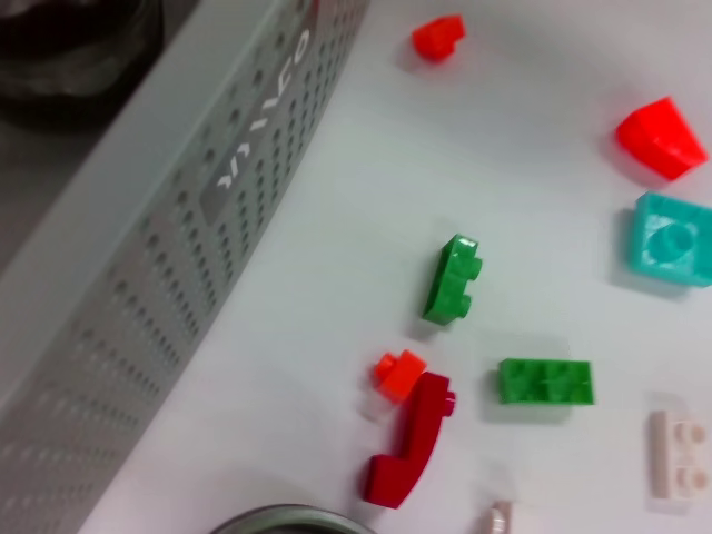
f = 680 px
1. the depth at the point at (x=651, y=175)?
I'd estimate 29.1 centimeters.
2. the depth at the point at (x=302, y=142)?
I'd estimate 22.9 centimeters.
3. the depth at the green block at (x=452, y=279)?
I'd estimate 24.9 centimeters.
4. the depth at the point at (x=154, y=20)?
I'd estimate 24.0 centimeters.
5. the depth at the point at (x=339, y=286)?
I'd estimate 25.8 centimeters.
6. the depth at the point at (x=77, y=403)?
I'd estimate 13.5 centimeters.
